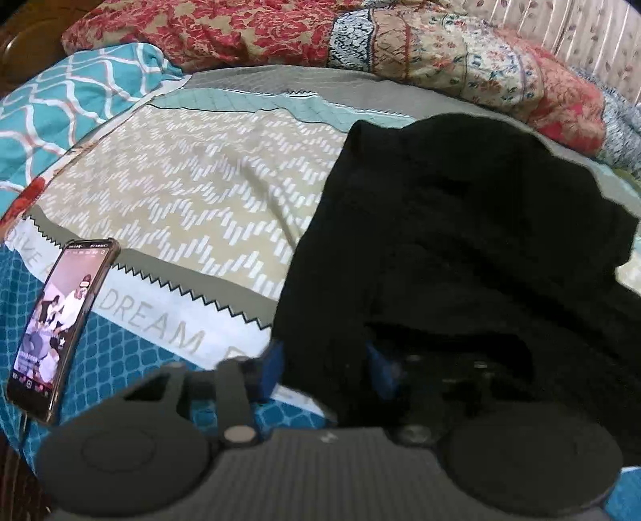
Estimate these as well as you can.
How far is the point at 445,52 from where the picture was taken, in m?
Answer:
0.407 metres
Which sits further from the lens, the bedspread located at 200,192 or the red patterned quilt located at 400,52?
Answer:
The red patterned quilt
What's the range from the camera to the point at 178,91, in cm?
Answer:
40.3 centimetres
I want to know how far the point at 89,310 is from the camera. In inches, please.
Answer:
6.4 inches
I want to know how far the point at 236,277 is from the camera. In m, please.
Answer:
0.189 metres
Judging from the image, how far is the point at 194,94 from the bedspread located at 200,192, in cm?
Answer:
29.6 centimetres
